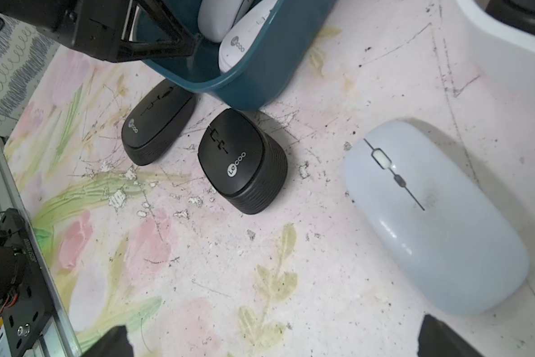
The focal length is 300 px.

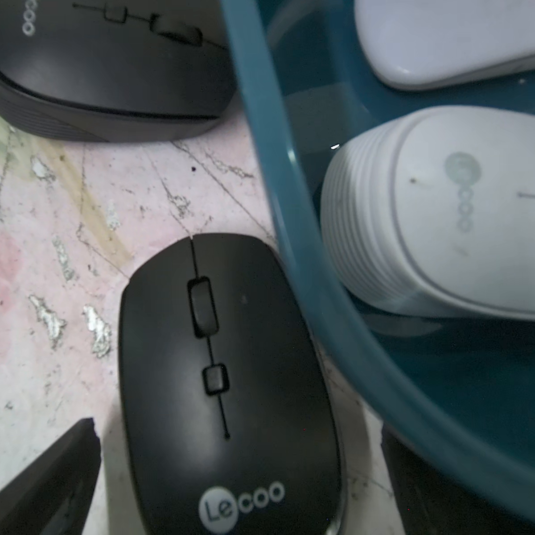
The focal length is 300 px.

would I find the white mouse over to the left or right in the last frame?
Right
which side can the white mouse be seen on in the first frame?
Right
